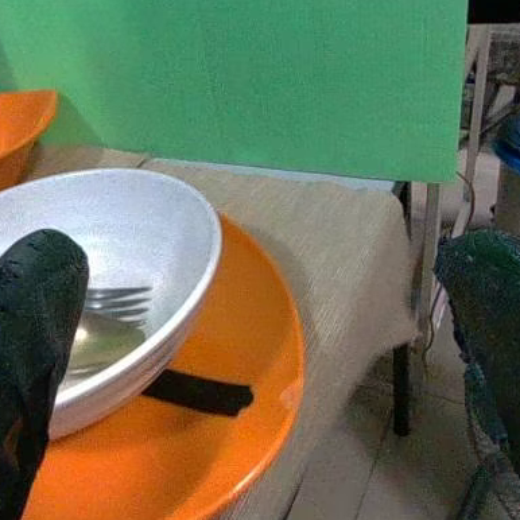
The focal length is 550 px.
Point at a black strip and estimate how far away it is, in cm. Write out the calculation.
Location: (194, 391)
Edge pixels: (194, 412), (201, 377)
Size in the image = sqrt((201 - 194)**2 + (412 - 377)**2) = 36 px
Actual size ~ 1.5 cm
Depth = focal length * actual size / size in the image = 550 * 1.5 / 36 = 22.9 cm
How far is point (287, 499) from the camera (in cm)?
21.4
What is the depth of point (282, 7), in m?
0.345
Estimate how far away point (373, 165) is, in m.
0.377
